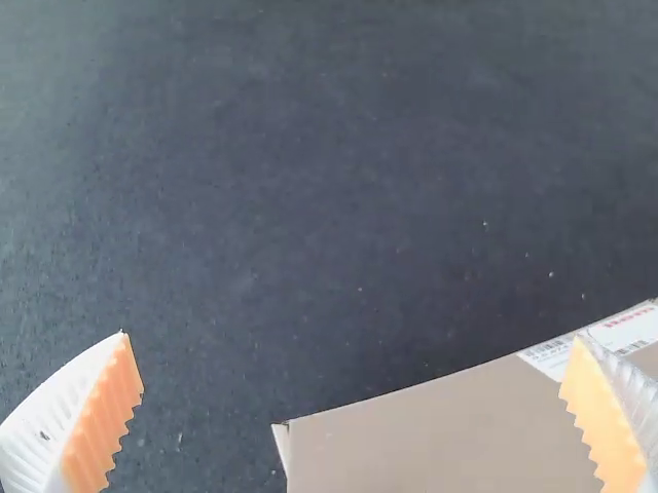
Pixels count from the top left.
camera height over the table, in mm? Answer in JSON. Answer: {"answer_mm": 303}
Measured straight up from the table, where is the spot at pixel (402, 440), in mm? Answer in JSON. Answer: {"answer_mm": 90}
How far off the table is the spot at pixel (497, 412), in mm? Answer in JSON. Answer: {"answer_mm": 91}
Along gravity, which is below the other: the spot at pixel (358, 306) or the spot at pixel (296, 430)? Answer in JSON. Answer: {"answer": "spot at pixel (358, 306)"}
